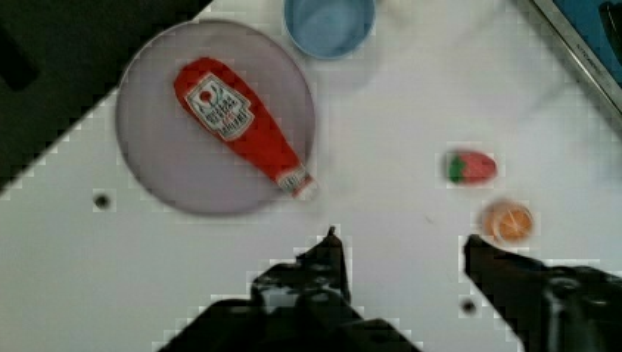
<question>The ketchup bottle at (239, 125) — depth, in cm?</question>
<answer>About 52.5 cm.</answer>
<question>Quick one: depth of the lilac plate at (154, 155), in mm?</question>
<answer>Somewhere near 558 mm.</answer>
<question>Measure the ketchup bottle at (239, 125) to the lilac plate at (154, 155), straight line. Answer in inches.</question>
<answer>Roughly 4.7 in in a straight line.</answer>
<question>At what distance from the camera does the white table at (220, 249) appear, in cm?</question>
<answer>The depth is 58.2 cm.</answer>
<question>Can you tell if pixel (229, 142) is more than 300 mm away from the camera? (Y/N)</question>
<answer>Y</answer>
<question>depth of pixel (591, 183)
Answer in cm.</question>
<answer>It's 59.9 cm away.</answer>
